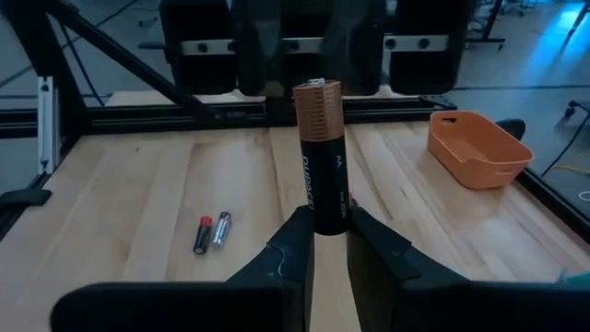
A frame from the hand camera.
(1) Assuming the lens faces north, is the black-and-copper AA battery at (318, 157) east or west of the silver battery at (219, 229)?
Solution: east
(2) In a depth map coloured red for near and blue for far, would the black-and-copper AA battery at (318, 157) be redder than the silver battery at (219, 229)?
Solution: yes
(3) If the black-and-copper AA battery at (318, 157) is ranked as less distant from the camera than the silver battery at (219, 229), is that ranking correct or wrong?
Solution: correct
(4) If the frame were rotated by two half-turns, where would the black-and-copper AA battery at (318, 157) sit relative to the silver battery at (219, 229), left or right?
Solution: right
